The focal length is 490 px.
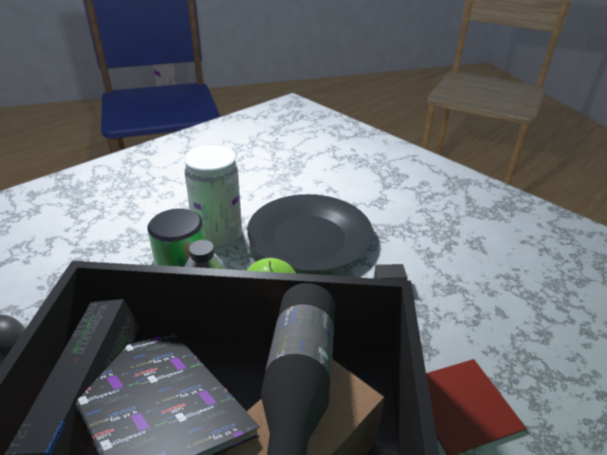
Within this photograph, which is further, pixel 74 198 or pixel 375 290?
pixel 74 198

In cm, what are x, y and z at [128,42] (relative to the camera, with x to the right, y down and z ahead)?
(-70.4, -74.7, 197.6)

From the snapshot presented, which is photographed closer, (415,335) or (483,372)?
(415,335)

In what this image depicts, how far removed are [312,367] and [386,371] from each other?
21.1 centimetres

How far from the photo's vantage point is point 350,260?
29.30 inches

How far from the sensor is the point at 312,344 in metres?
0.451

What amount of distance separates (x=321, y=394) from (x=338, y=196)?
55.0 cm

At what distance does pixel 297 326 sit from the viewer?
18.54 inches

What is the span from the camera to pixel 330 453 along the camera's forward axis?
43.3 cm

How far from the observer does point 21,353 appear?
1.555 feet

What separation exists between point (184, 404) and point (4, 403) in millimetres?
165

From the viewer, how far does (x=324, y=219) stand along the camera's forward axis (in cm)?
85.7

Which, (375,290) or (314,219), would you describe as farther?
(314,219)

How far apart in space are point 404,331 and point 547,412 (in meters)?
0.205

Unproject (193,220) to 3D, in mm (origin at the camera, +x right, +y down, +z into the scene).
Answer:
(-150, -10, 668)

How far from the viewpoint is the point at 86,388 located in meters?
0.462

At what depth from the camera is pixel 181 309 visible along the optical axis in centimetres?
60.4
